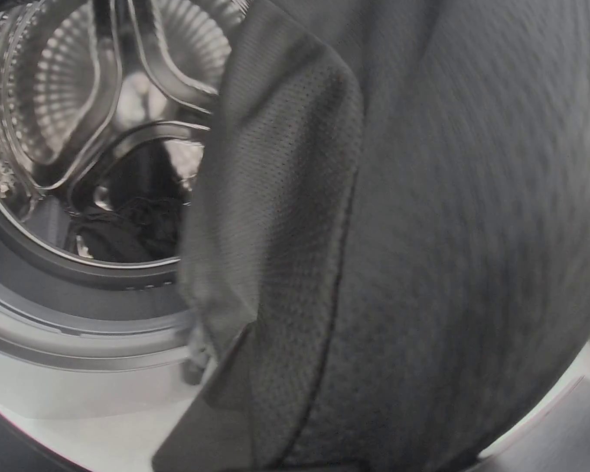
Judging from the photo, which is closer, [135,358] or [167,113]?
[135,358]

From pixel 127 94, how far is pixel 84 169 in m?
0.154

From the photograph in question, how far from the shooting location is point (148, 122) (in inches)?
11.19

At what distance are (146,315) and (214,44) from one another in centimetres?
40.3

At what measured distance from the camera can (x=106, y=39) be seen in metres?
0.173

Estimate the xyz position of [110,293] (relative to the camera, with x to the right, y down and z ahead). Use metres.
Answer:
(-0.182, 0.064, 0.181)

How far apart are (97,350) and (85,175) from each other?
0.301 m

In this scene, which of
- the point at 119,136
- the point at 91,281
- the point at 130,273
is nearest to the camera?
the point at 91,281

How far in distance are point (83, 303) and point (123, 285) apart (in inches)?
2.02

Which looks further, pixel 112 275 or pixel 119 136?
pixel 119 136

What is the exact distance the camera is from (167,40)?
0.224 m

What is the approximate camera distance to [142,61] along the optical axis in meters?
0.221

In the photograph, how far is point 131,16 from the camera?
169 mm

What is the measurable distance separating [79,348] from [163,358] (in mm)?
96

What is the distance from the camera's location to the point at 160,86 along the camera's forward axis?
0.258m

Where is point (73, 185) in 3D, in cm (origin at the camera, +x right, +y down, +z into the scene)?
(-38.6, -7.7, 27.5)

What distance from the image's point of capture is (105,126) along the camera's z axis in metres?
0.248

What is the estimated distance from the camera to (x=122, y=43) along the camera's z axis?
18.9 centimetres

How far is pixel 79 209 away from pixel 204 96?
31.7 centimetres

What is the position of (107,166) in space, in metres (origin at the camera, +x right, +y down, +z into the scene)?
(-0.322, -0.112, 0.294)

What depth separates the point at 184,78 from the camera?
276mm

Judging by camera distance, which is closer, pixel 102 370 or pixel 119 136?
pixel 102 370

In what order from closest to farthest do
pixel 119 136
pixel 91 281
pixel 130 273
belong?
pixel 91 281 → pixel 130 273 → pixel 119 136
